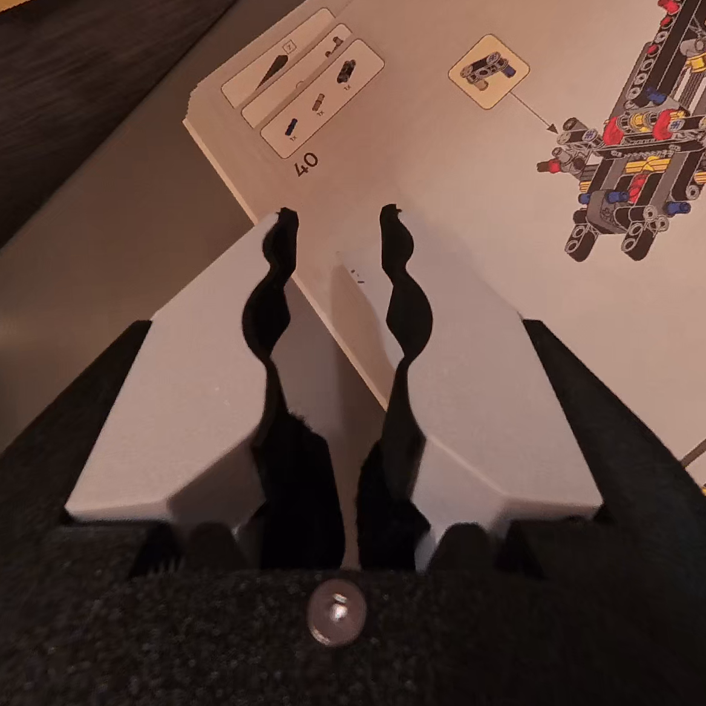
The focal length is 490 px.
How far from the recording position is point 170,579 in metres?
0.06

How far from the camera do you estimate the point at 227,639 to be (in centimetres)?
5.3

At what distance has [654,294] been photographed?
6.18 inches

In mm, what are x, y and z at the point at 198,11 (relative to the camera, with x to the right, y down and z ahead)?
(-61, -135, 171)

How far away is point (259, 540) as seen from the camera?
18.5cm

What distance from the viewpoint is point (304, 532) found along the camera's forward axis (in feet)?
0.61

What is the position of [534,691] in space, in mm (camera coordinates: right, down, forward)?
(16, 30, 51)

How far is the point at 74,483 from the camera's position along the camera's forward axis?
6.9cm

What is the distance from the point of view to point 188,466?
0.233ft

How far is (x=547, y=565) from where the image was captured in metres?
0.06

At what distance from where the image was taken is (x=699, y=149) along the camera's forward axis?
150 millimetres

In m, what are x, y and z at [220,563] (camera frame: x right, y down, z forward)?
(-0.016, 0.024, 0.061)
